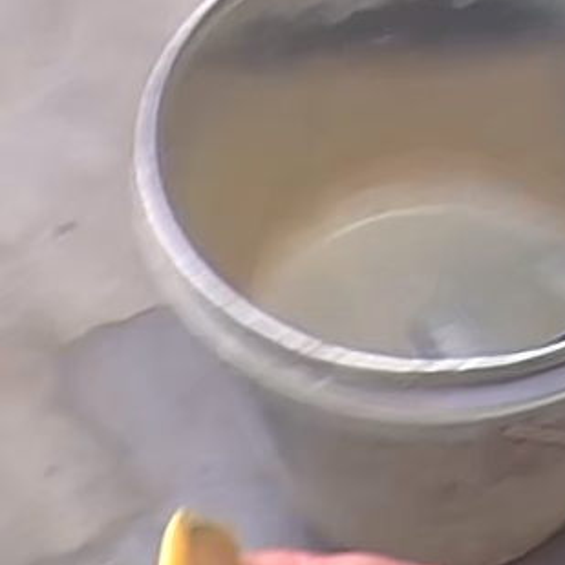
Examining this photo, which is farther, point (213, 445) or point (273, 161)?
point (213, 445)

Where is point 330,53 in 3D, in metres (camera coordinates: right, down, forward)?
(0.031, -0.144, 0.710)

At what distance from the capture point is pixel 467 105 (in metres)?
0.754

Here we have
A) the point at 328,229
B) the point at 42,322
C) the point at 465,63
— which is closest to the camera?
the point at 465,63

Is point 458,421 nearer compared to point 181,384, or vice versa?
point 458,421

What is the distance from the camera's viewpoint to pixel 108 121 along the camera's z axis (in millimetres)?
1054

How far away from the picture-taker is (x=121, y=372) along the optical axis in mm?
890

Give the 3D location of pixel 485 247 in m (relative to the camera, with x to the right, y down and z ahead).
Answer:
(0.160, -0.028, 0.867)

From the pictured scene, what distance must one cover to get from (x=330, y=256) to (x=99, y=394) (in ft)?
0.701

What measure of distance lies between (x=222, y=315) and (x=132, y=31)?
78.3 centimetres

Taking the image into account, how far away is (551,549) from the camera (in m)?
0.796

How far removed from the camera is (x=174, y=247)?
0.542 meters

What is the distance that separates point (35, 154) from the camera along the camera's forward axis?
3.367ft

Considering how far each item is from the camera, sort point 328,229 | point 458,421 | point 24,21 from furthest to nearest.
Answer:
point 24,21
point 328,229
point 458,421

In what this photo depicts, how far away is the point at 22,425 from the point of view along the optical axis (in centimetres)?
89.0

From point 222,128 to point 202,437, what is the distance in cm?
27.0

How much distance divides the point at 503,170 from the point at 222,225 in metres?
0.209

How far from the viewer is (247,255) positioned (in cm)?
83.3

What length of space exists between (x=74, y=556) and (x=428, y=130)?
1.366 ft

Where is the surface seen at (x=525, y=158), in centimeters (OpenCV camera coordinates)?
(17.6, -9.0, 79.4)

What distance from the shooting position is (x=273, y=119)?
72.0cm

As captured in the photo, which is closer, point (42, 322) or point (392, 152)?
point (392, 152)

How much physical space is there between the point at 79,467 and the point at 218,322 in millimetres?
373
